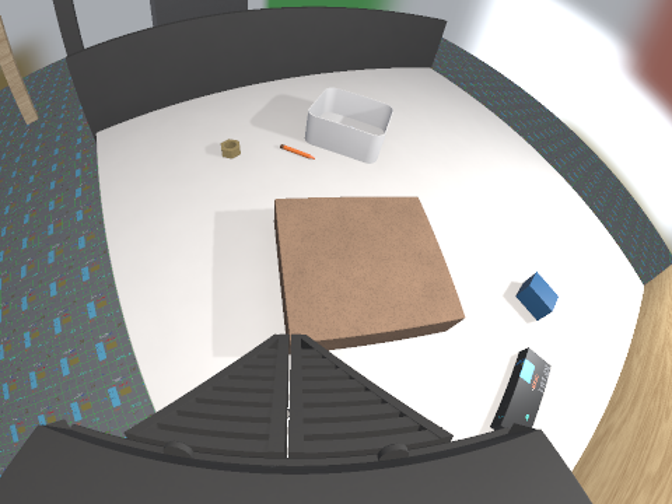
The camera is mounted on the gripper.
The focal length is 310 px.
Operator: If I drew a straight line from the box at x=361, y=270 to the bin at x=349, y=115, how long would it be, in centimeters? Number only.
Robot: 47.7
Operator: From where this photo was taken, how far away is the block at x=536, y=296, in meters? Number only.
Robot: 0.480
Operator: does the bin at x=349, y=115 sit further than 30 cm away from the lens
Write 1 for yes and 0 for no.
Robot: 1
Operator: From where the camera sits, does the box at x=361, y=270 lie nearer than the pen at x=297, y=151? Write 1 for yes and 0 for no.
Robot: 1
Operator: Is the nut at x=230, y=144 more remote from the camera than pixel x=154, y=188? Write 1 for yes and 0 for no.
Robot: 1
